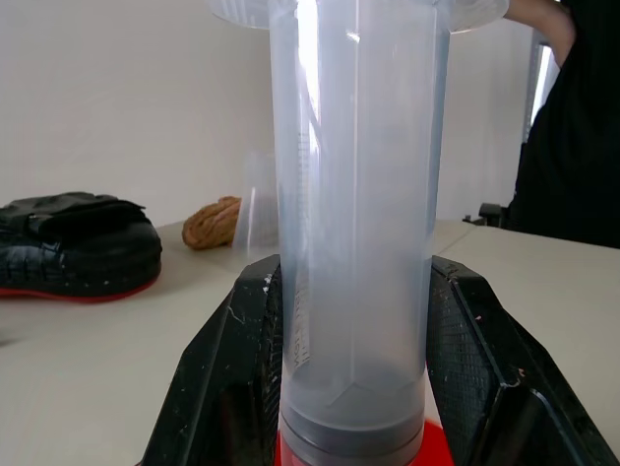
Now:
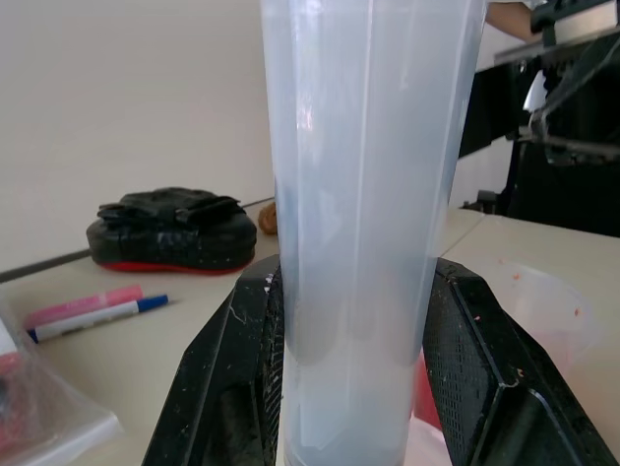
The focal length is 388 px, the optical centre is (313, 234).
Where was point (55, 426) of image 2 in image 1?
out of view
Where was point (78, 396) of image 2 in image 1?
out of view
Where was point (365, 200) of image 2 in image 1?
moved
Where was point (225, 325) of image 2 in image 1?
on the gripper
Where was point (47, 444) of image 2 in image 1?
out of view
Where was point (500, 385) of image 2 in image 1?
on the gripper
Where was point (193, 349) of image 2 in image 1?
on the gripper
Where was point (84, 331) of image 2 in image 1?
out of view
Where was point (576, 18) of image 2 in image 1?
out of view
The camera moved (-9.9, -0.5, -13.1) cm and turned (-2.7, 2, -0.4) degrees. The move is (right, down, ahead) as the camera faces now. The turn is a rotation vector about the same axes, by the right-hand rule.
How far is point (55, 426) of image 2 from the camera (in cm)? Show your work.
Same point in image 1: out of view, so can't triangulate
Depth by eye ≈ 24.1 cm
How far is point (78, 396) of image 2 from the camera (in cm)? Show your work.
Same point in image 1: out of view, so can't triangulate
Depth by eye ≈ 27.4 cm
